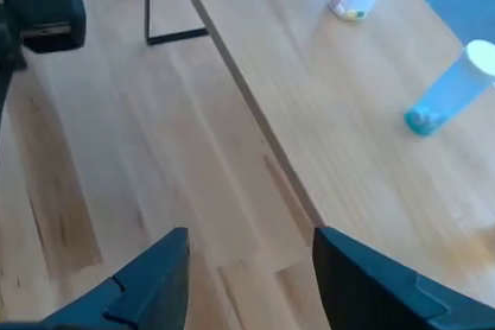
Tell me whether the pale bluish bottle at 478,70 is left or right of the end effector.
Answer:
right
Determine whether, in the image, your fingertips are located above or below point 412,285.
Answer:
above
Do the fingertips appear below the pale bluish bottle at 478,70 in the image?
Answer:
yes
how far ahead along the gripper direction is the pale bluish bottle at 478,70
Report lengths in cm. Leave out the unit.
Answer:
11.6
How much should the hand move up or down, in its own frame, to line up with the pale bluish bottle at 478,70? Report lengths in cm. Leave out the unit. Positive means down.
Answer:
-3.7
